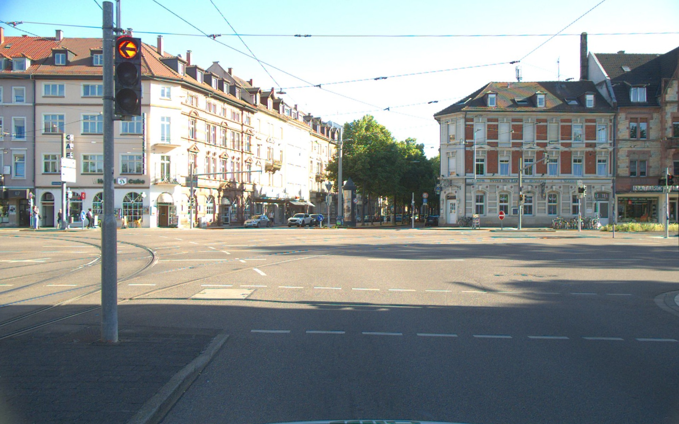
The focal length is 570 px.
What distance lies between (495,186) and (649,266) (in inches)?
1689

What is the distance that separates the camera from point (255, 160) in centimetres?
7674

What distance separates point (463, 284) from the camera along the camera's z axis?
11.6 meters

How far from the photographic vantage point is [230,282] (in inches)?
450

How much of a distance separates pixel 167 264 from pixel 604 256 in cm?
1342

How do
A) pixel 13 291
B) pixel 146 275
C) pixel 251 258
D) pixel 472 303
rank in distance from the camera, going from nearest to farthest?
1. pixel 472 303
2. pixel 13 291
3. pixel 146 275
4. pixel 251 258

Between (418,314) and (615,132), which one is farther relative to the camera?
(615,132)

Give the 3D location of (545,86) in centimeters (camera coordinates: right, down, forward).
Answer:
(2177, -1265, 6214)

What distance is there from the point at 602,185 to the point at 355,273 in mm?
52028

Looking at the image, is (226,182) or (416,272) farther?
(226,182)

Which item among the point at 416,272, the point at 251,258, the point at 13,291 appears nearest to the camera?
the point at 13,291

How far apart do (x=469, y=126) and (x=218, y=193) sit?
29.7 m

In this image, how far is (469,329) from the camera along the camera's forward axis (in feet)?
23.9

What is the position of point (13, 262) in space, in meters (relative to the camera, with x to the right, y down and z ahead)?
(-8.76, 1.37, 15.10)

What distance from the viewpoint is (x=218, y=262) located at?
50.0ft

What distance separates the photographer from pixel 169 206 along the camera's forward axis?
192 feet

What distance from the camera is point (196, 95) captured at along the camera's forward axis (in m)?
62.1

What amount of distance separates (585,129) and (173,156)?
42.2 meters

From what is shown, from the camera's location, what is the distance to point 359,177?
70.5 m

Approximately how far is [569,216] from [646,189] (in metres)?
8.38

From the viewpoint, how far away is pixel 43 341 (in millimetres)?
6103

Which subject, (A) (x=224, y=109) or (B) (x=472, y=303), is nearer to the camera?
(B) (x=472, y=303)

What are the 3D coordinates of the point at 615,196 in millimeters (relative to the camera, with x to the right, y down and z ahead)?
(27537, -1202, 58104)
